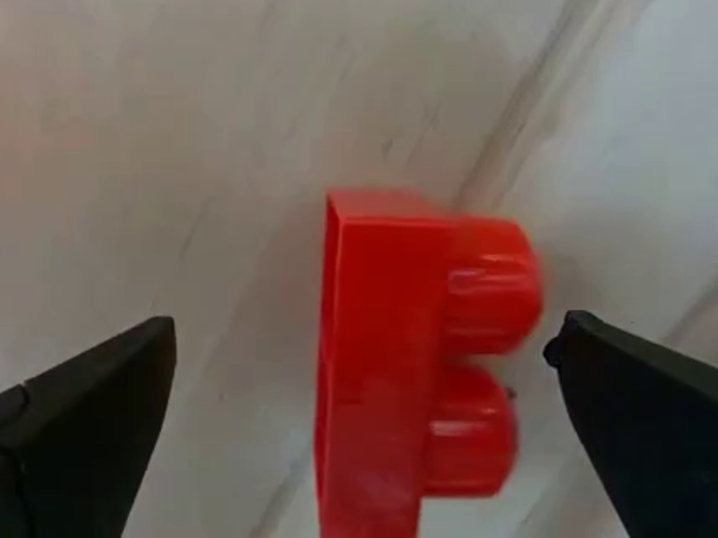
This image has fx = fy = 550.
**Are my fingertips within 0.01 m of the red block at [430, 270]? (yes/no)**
No.

